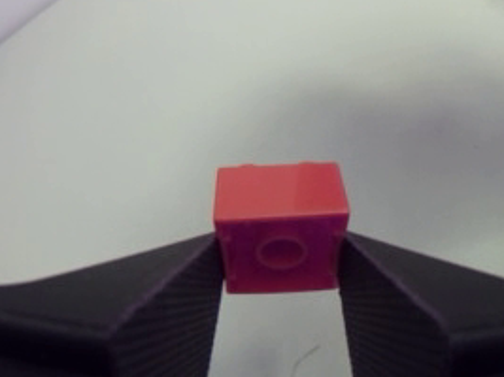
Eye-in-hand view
What's the single red brick located at (280,223)'s width? Tell me briefly. Measured across, the single red brick located at (280,223) comes to 32 mm.
the depth at the single red brick located at (280,223)? Tell me briefly. The camera sees the single red brick located at (280,223) at a depth of 102 mm.
